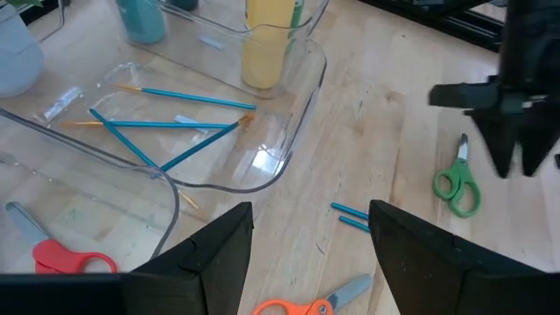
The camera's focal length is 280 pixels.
[request] Along the camera axes (x forward, y left, z up), how far is the handle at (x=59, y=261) from the camera in each direction? Give signed values in inches.
[reply] 8.8, 7.0, -3.2
